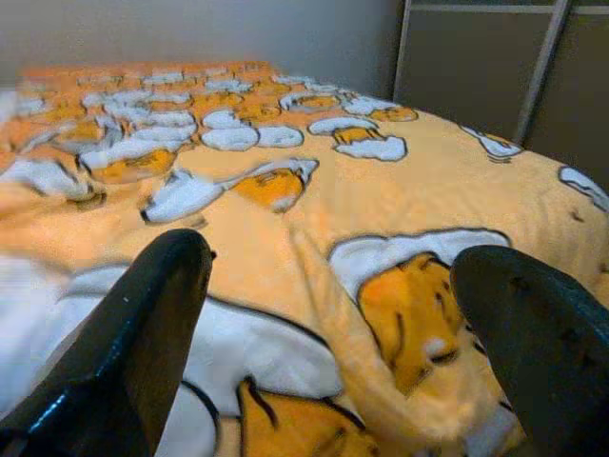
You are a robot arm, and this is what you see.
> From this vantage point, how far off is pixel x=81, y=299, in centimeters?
approx. 32.1 centimeters
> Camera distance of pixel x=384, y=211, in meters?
approx. 0.484 meters
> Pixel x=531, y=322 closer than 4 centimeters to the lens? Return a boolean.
false
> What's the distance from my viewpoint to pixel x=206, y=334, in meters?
approx. 0.312 meters
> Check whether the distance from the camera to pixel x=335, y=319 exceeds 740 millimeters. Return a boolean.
false
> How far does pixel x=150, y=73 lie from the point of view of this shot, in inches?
approx. 47.4 inches
